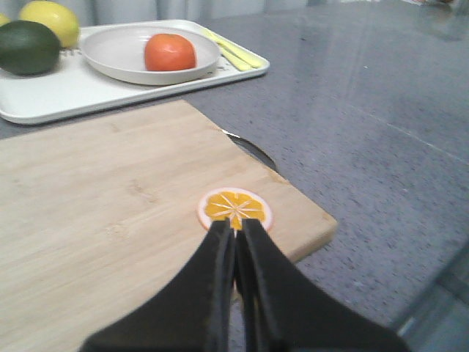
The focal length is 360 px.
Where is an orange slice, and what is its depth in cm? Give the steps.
Location: (237, 204)
Edges: (198, 206), (270, 210)
Apparent span = √((270 - 198)² + (210 - 206)²) = 72 px
True span ≈ 5.8 cm
Depth = focal length × true span / apparent span = 360 × 5.8 / 72 = 29.0 cm
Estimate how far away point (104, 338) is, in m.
0.058
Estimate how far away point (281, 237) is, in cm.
27.1
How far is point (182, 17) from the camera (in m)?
0.772
